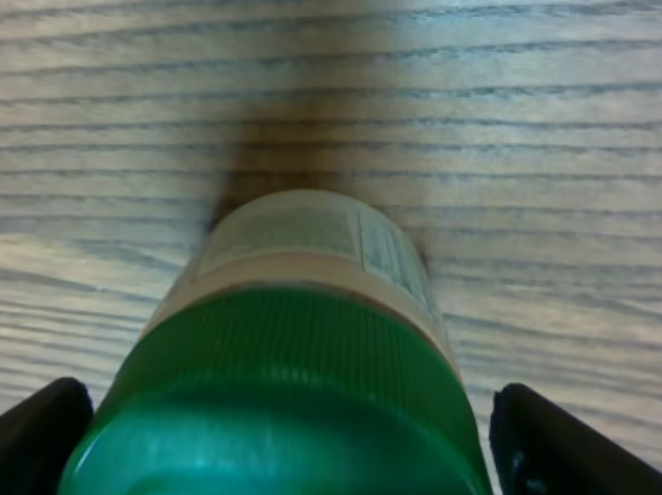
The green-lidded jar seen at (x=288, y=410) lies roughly 33mm from the fingertips.
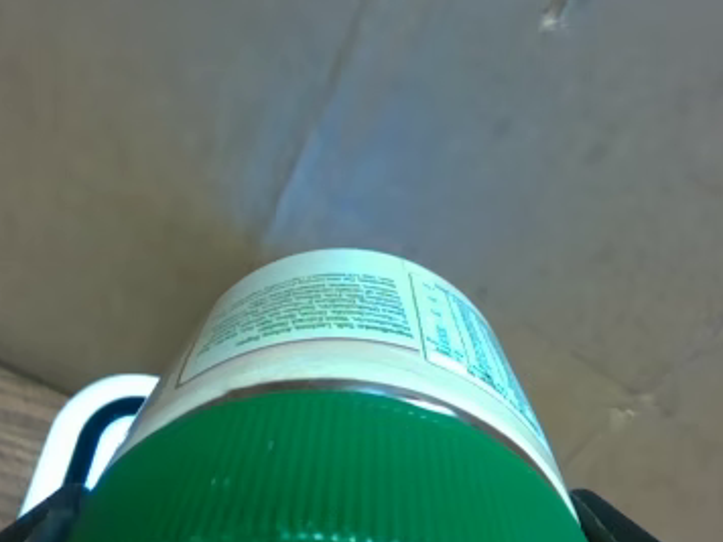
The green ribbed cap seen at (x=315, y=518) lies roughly 37mm from the fingertips.
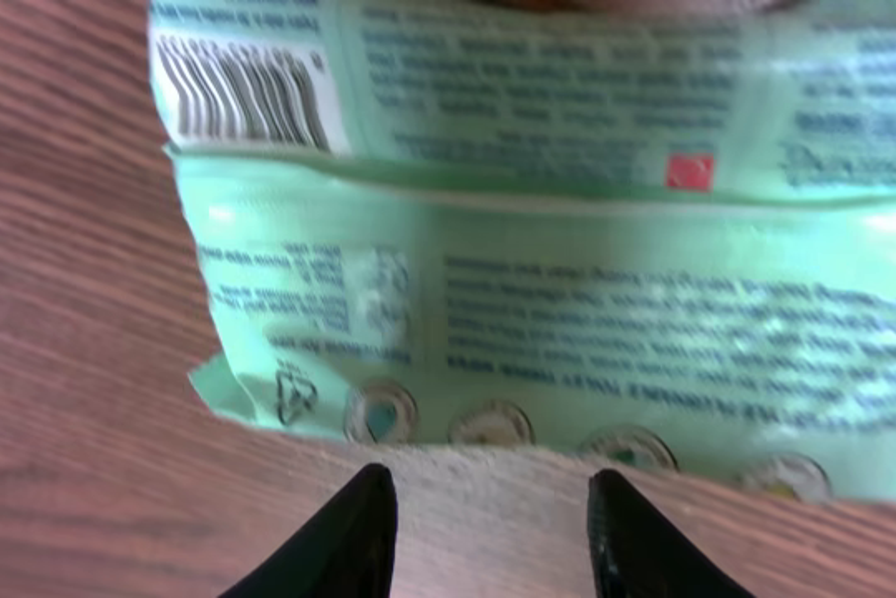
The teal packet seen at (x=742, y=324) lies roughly 50mm from the fingertips.
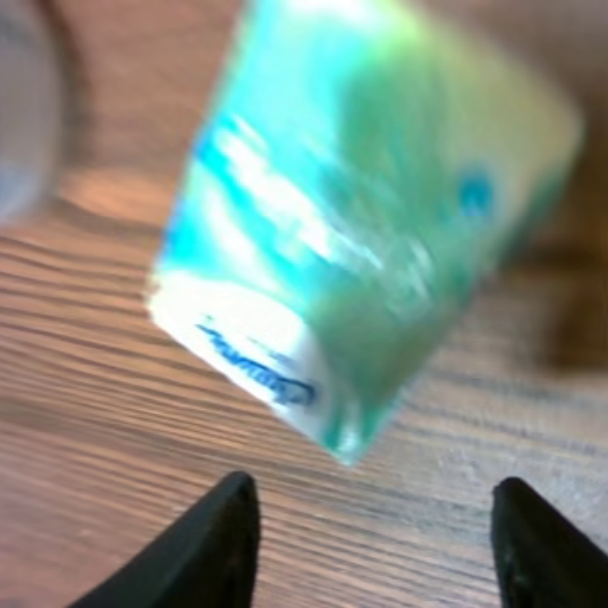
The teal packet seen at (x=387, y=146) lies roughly 59mm from the fingertips.
